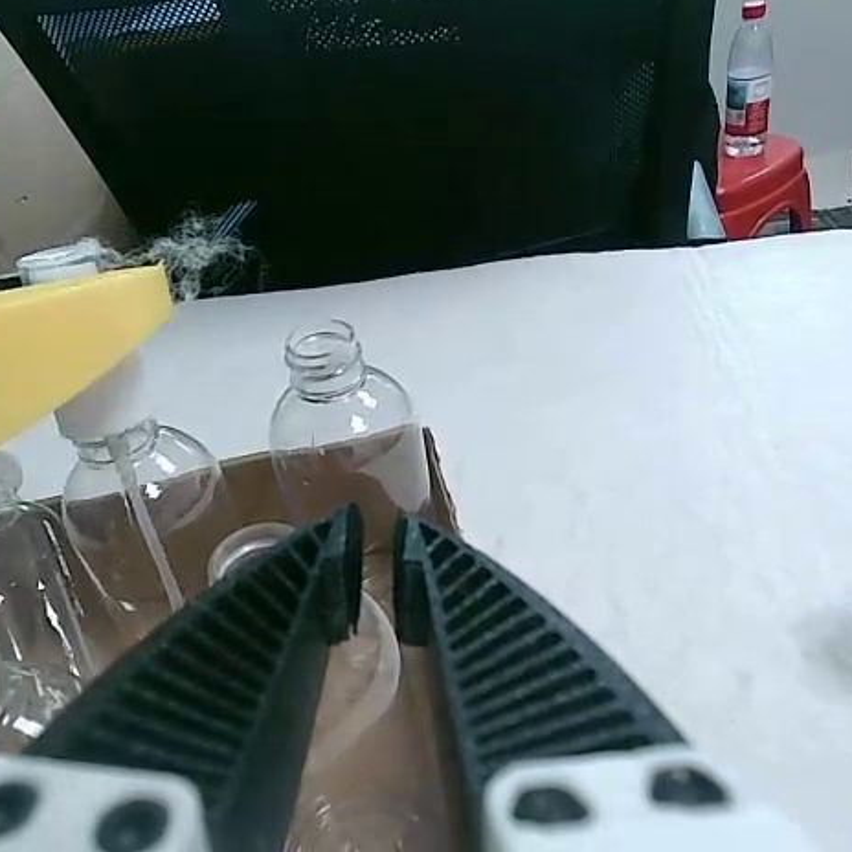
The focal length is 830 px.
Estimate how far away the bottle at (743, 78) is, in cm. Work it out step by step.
Physical size ≈ 7.7 cm
Edge pixels: (727, 78), (771, 79)
Size in the image = √((771 - 727)² + (79 - 78)²) = 44 px
Depth = focal length × physical size / size in the image = 830 × 7.7 / 44 = 145.2 cm
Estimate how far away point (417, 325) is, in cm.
46.1
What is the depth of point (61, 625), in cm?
29.6
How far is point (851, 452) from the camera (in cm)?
33.2
